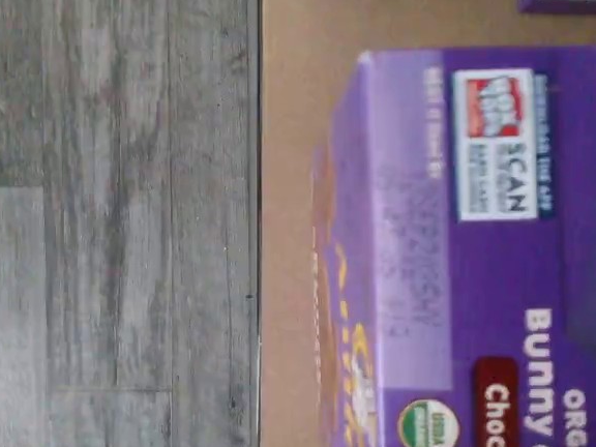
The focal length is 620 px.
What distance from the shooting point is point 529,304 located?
0.102 metres

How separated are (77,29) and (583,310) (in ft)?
1.161

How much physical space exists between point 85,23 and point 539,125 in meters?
0.338

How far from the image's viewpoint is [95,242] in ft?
1.252

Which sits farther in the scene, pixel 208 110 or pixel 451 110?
pixel 208 110

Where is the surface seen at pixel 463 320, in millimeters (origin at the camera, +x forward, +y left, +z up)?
(103, -27, -16)

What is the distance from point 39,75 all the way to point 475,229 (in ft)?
1.130

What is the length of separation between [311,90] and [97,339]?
0.661ft

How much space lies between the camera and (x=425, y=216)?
0.339ft

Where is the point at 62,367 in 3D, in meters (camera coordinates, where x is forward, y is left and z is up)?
(0.384, 0.143, -0.088)

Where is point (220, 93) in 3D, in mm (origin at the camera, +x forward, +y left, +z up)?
(378, 46, 78)

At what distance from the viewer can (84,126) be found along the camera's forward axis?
38.0cm

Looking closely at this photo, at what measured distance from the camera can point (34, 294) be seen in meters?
0.383

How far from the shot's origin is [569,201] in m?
0.102

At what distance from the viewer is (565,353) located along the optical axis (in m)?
0.102

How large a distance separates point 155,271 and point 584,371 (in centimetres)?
30.9

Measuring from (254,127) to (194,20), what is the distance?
0.072 metres

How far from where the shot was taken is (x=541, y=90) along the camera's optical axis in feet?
0.336

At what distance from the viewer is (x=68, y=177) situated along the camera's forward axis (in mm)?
381

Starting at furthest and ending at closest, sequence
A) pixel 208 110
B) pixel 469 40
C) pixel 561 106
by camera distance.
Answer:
pixel 208 110 → pixel 469 40 → pixel 561 106

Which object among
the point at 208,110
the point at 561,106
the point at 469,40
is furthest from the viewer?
the point at 208,110

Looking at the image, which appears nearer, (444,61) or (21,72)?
(444,61)
